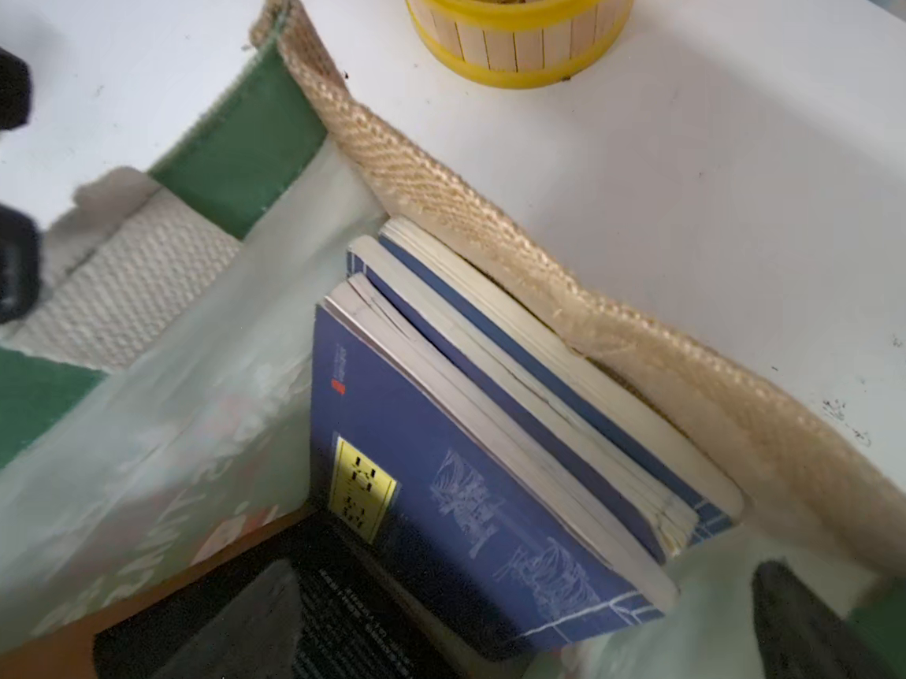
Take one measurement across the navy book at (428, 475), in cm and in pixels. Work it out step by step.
Actual span ~ 13.1 cm
Endpoints: (312, 364), (594, 635)
Span in the image = sqrt((594 - 312)**2 + (635 - 364)**2) = 391 px
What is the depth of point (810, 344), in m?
0.317
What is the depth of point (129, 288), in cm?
11.0
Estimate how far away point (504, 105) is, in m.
0.362
